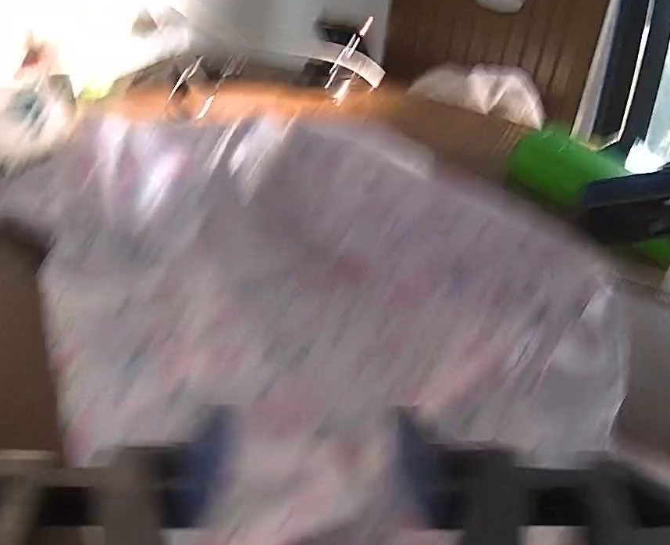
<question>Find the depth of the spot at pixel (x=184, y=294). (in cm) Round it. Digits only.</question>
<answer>30</answer>
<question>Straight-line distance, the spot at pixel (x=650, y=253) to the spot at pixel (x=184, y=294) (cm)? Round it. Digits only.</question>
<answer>31</answer>
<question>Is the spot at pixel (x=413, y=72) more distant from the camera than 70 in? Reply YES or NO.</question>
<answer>NO</answer>
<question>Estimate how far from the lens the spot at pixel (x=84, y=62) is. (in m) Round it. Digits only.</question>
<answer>0.57</answer>
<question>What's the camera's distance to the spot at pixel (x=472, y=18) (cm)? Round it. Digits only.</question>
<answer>93</answer>
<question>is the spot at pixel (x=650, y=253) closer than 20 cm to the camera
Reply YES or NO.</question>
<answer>NO</answer>
